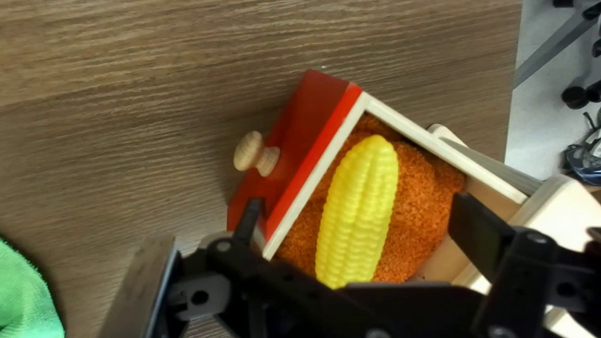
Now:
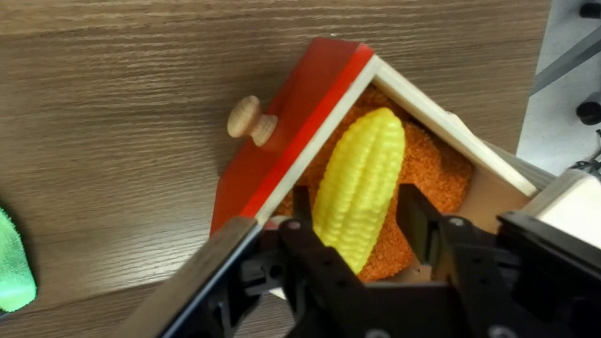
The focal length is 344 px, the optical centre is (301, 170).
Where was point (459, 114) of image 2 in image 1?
[448, 125]
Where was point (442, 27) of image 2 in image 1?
[423, 48]
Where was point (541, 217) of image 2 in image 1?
[530, 223]
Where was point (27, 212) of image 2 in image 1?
[52, 260]
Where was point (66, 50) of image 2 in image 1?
[80, 108]
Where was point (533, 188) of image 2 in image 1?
[522, 194]
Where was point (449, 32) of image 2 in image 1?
[430, 52]
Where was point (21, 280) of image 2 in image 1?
[50, 326]
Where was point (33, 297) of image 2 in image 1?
out of view
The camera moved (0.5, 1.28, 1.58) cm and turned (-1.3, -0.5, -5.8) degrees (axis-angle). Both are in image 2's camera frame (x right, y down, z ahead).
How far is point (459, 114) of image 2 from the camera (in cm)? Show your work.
Same point in image 1: (448, 125)
Lens distortion: small
With the camera's turn undone = (448, 125) rotated by (1.3, 0.5, 5.8) degrees = (456, 132)
Disparity in y = 132 - 114 = 18 px
Pixels from centre = 132 - 170 = -38 px
Depth = (focal length × move down - pixels from centre × move ahead) / disparity = (344 × 1.28 - (-38) × 1.58) / 18 = (440.32 - (-60.04)) / 18 = 500.36 / 18 = 27.8 cm
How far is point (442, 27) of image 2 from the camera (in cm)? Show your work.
Same point in image 1: (423, 48)
Lens distortion: small
With the camera's turn undone = (423, 48) rotated by (1.3, 0.5, 5.8) degrees = (440, 52)
Disparity in y = 52 - 27 = 25 px
Pixels from centre = 52 - 170 = -118 px
Depth = (focal length × move down - pixels from centre × move ahead) / disparity = (344 × 1.28 - (-118) × 1.58) / 25 = (440.32 - (-186.44)) / 25 = 626.76 / 25 = 25.1 cm
